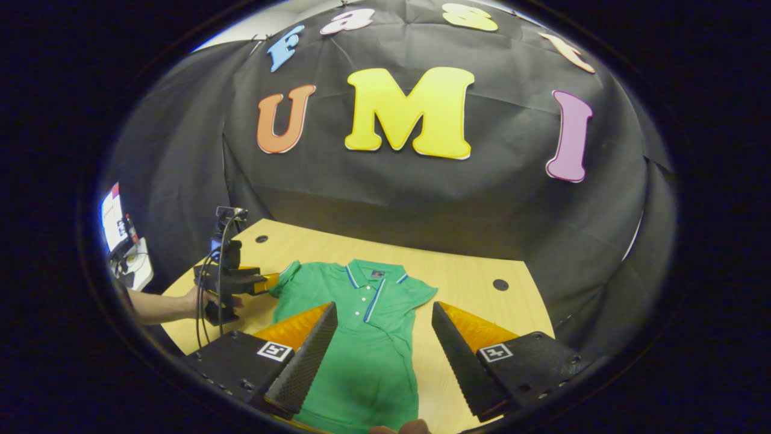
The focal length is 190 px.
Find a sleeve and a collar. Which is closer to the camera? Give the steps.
Sleeve: at (285, 276), depth ~ 44.8 cm
Collar: at (359, 269), depth ~ 52.3 cm
Depths: 44.8 < 52.3
Answer: sleeve
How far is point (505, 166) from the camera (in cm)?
40.4
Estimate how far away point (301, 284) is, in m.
0.443
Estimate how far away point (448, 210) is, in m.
0.519
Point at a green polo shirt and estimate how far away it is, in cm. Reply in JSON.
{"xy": [368, 354], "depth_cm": 29.0}
